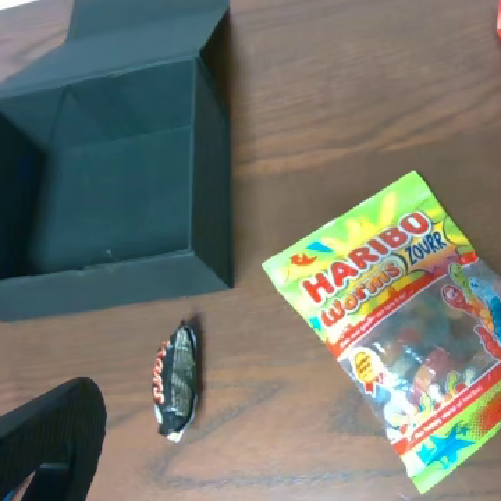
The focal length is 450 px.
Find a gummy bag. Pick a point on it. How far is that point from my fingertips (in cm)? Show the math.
Where the fingertips would meet: pixel (319, 414), depth ≈ 9.5 cm
Gummy bag: pixel (450, 352), depth ≈ 29.2 cm
Forward = object depth − fingertip depth = 29.2 − 9.5 = 19.7 cm
Right of the fingertips ≈ 8.4 cm
Down from the fingertips ≈ 3.3 cm
Total distance = √(forward² + right² + down²) = √(19.7² + 8.4² + 3.3²) = 21.7 cm
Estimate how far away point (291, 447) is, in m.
0.31
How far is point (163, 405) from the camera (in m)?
0.31
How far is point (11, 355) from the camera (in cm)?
37.2
